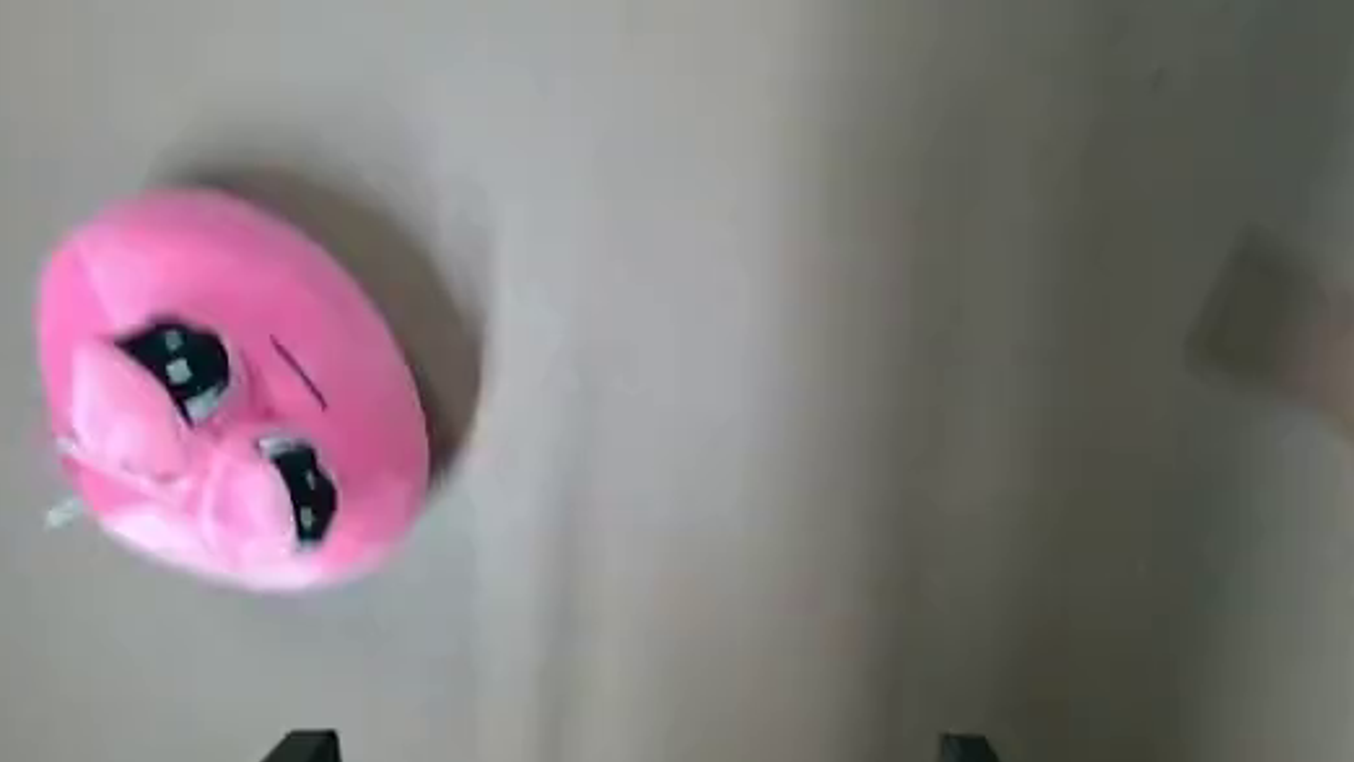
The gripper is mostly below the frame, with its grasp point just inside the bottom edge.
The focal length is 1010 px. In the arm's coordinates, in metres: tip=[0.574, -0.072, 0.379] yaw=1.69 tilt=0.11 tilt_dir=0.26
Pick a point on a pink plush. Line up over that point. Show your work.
Pink plush: pixel (232, 395)
Going straight down, the gripper lands at: (684, 344)
Error right in the picture ≈ -0.169 m
Error up in the picture ≈ 0.006 m (as if seen from straight overhead; perspective puts the point's pixel below the landing spot)
Picture right, in the arm's axes = (cos(yaw), sin(yaw)) = (cos(1.69), sin(1.69)) = (-0.119, 0.993)
Picture up, in the arm's axes = (-sin(yaw), cos(yaw)) = (-0.993, -0.119)
Move = error right * picture right + error up * picture up = -0.169 * (-0.119, 0.993) + 0.006 * (-0.993, -0.119) = (0.014, -0.169) m
Goal = tip + move = (0.574, -0.072) + (0.014, -0.169) = (0.588, -0.241) m
Length of the move = sqrt(0.014^2 + (-0.169)^2) = 0.170 m
Already lined up (within 0.02 m)? 0.170 >= 0.02, so no
